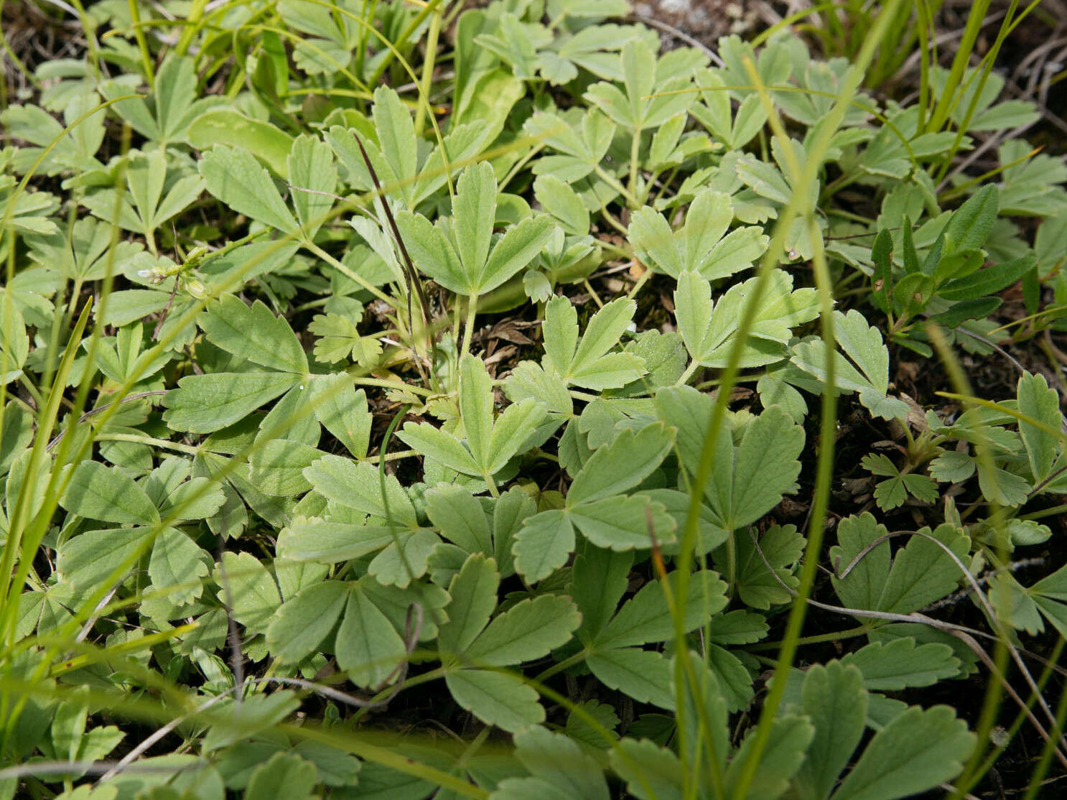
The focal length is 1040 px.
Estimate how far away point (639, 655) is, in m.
0.181
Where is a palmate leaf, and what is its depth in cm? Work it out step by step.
Pixel: (499, 644)
Edges: (490, 559), (505, 728)
Size in the image = √((505 − 490)² + (728 − 559)²) = 170 px
True size ≈ 2.9 cm
Distance from the camera = focal length × true size ÷ size in the image = 1040 × 2.9 ÷ 170 = 17.7 cm
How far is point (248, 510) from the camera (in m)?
0.210
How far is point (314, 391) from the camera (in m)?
0.220
